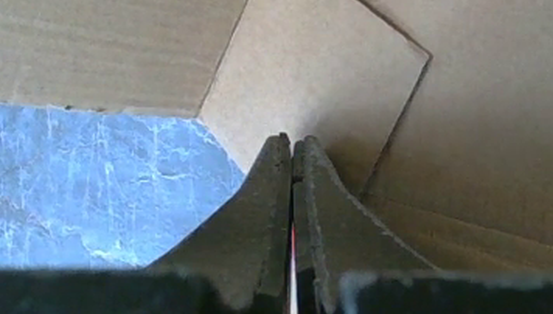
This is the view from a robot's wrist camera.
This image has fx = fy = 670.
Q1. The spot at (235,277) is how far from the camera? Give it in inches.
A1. ~3.0 in

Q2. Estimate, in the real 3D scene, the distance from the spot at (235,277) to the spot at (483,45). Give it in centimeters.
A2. ~7.1 cm

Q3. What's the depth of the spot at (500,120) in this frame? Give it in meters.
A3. ~0.120 m

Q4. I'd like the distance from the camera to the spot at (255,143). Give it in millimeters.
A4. ~169 mm

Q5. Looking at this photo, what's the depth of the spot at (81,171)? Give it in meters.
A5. ~0.270 m

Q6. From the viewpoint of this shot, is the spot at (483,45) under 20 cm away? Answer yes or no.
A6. yes

